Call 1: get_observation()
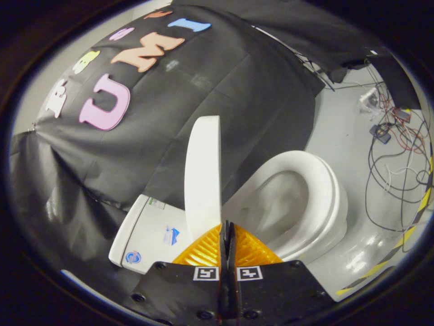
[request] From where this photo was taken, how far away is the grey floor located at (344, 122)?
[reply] around 54.1 cm
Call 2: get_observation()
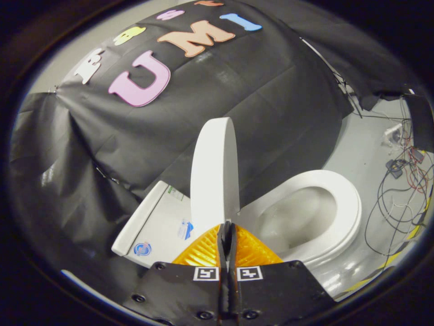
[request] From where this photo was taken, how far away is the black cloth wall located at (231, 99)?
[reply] around 59.2 cm
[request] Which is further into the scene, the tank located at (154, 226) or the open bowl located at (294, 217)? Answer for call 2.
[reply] the open bowl
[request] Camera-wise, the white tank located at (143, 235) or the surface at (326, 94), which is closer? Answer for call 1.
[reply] the white tank located at (143, 235)
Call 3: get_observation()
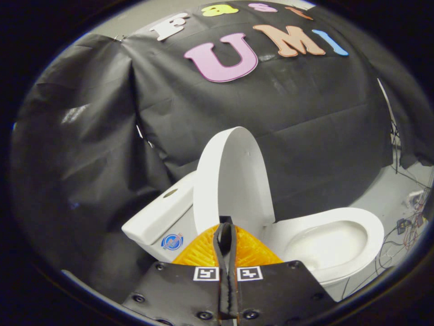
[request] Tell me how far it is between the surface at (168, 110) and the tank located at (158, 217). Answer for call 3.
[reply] around 55.3 cm
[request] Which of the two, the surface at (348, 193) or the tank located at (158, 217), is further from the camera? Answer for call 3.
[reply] the surface at (348, 193)
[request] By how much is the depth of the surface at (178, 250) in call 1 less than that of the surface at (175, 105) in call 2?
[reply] 26.1 cm
